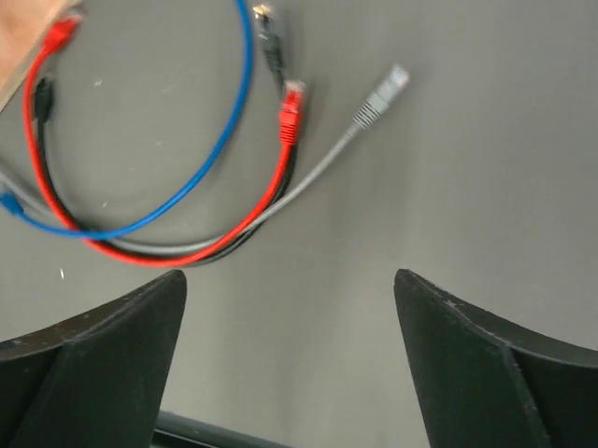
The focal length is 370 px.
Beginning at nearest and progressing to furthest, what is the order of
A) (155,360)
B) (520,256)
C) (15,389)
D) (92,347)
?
(15,389), (92,347), (155,360), (520,256)

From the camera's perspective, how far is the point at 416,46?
25.8 centimetres

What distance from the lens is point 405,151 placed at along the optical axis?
26.9 cm

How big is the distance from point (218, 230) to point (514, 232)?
0.750 ft

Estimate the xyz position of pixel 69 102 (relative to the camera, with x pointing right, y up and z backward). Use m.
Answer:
(-0.205, 0.112, -0.324)

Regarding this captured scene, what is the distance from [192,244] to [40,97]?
0.188 m

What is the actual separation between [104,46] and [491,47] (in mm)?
306

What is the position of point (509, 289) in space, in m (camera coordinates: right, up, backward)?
(0.156, -0.046, -0.268)

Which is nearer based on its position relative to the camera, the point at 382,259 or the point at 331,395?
the point at 382,259

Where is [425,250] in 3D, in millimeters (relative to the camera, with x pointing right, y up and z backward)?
(96, -18, -276)

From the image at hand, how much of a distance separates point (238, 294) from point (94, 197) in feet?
0.527

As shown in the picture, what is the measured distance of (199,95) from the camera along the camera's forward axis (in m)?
0.297

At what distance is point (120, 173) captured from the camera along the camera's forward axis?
323 mm

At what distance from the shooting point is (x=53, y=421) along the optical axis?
0.234 feet

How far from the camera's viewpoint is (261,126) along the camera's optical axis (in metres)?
0.289

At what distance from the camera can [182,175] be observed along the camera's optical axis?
310 mm

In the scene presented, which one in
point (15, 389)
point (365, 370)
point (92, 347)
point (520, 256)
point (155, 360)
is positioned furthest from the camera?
point (365, 370)

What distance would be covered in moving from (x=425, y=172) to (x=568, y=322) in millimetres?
151

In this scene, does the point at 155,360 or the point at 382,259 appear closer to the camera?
the point at 155,360

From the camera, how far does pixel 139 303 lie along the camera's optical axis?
0.108m

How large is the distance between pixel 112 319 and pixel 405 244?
8.87 inches

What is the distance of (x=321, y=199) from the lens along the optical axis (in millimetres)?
287

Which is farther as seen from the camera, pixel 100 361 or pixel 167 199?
pixel 167 199
